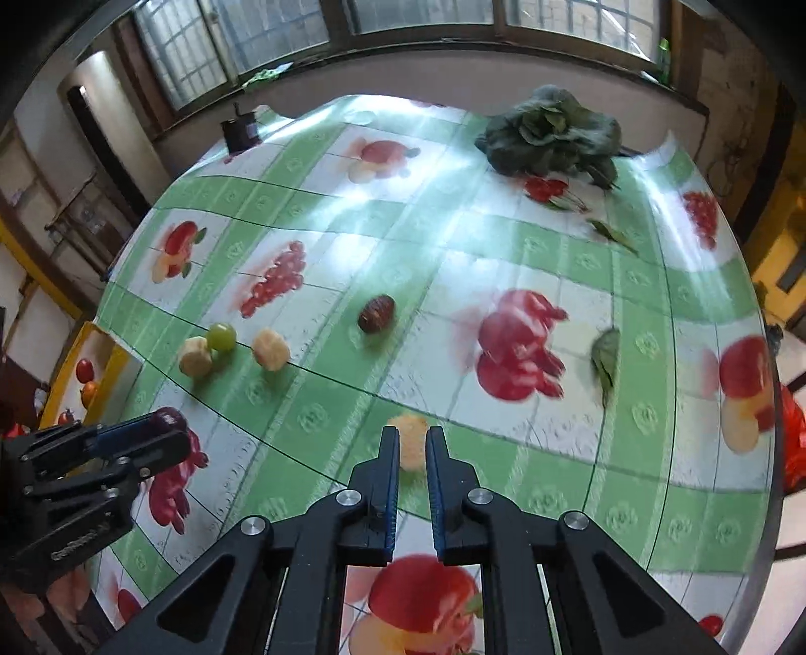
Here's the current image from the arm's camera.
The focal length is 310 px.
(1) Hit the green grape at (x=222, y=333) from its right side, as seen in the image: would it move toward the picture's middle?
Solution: no
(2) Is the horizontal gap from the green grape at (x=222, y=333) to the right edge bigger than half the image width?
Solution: yes
